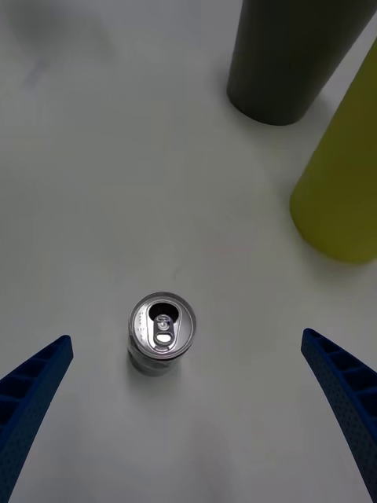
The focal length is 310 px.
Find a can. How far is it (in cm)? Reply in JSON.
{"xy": [160, 331], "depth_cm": 23.2}
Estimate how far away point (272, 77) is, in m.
0.47
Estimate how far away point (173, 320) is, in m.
0.24
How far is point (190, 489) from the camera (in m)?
0.27
